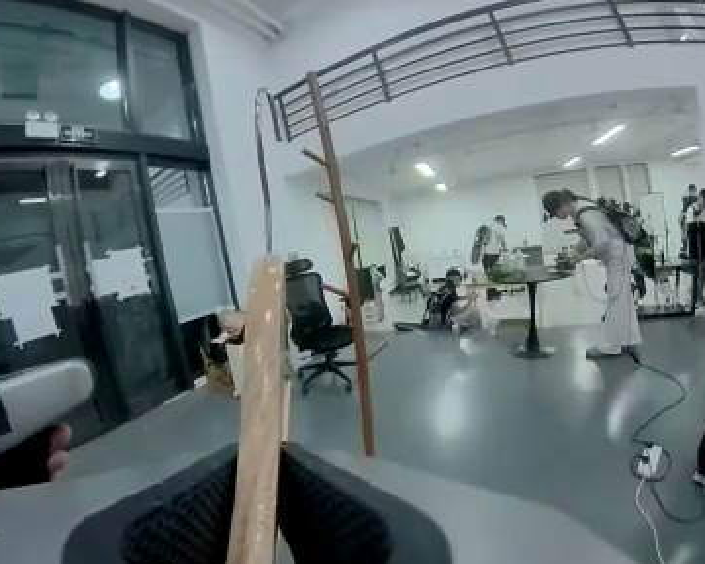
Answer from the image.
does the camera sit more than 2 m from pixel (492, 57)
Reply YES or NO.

YES.

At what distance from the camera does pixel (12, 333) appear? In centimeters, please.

126.8

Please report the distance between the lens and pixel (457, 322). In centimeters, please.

387.2

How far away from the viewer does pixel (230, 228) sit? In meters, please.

3.413

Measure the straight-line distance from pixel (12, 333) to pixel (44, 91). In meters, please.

2.369

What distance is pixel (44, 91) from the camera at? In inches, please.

60.8

